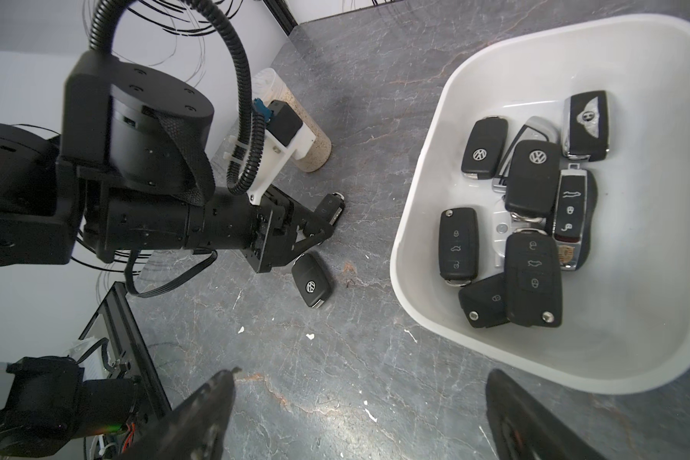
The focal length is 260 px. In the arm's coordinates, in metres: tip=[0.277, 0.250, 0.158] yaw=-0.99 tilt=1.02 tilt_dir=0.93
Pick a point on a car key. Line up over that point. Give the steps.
Car key: at (533, 299)
Going straight down, the gripper lands at: (450, 371)
Offset right in the picture ≈ 0.068 m
Offset up in the picture ≈ 0.042 m
Picture right, in the arm's axes = (cos(yaw), sin(yaw)) = (cos(-0.99), sin(-0.99)) = (0.549, -0.836)
Picture up, in the arm's axes = (-sin(yaw), cos(yaw)) = (0.836, 0.549)
Move = offset right × picture right + offset up × picture up = 0.068 × (0.549, -0.836) + 0.042 × (0.836, 0.549) = (0.072, -0.034) m
Goal = tip + move = (0.277, 0.250) + (0.072, -0.034) = (0.349, 0.216) m
Length of the move = √(0.072² + (-0.034)²) = 0.080 m
Lined up to begin with (within 0.02 m)? 0.080 ≥ 0.02, so no
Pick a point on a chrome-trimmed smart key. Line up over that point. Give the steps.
Chrome-trimmed smart key: at (571, 219)
Going straight down, the gripper lands at: (450, 371)
Offset right in the picture ≈ 0.107 m
Offset up in the picture ≈ 0.097 m
Picture right, in the arm's axes = (cos(yaw), sin(yaw)) = (cos(-0.99), sin(-0.99)) = (0.549, -0.836)
Picture up, in the arm's axes = (-sin(yaw), cos(yaw)) = (0.836, 0.549)
Move = offset right × picture right + offset up × picture up = 0.107 × (0.549, -0.836) + 0.097 × (0.836, 0.549) = (0.140, -0.036) m
Goal = tip + move = (0.277, 0.250) + (0.140, -0.036) = (0.417, 0.214) m
Length of the move = √(0.140² + (-0.036)²) = 0.145 m
Lined up to begin with (within 0.02 m)? 0.145 ≥ 0.02, so no
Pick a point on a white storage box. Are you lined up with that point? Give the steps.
White storage box: at (642, 293)
Going straight down, the gripper lands at: (450, 371)
Offset right in the picture ≈ 0.134 m
Offset up in the picture ≈ 0.046 m
Picture right, in the arm's axes = (cos(yaw), sin(yaw)) = (cos(-0.99), sin(-0.99)) = (0.549, -0.836)
Picture up, in the arm's axes = (-sin(yaw), cos(yaw)) = (0.836, 0.549)
Move = offset right × picture right + offset up × picture up = 0.134 × (0.549, -0.836) + 0.046 × (0.836, 0.549) = (0.112, -0.087) m
Goal = tip + move = (0.277, 0.250) + (0.112, -0.087) = (0.389, 0.163) m
Length of the move = √(0.112² + (-0.087)²) = 0.142 m
Lined up (within 0.02 m)? 0.142 ≥ 0.02, so no
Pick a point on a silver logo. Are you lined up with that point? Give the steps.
Silver logo: at (588, 117)
Going straight down, the gripper lands at: (450, 371)
Offset right in the picture ≈ 0.142 m
Offset up in the picture ≈ 0.178 m
Picture right, in the arm's axes = (cos(yaw), sin(yaw)) = (cos(-0.99), sin(-0.99)) = (0.549, -0.836)
Picture up, in the arm's axes = (-sin(yaw), cos(yaw)) = (0.836, 0.549)
Move = offset right × picture right + offset up × picture up = 0.142 × (0.549, -0.836) + 0.178 × (0.836, 0.549) = (0.227, -0.021) m
Goal = tip + move = (0.277, 0.250) + (0.227, -0.021) = (0.504, 0.229) m
Length of the move = √(0.227² + (-0.021)²) = 0.228 m
Lined up (within 0.02 m)? 0.228 ≥ 0.02, so no
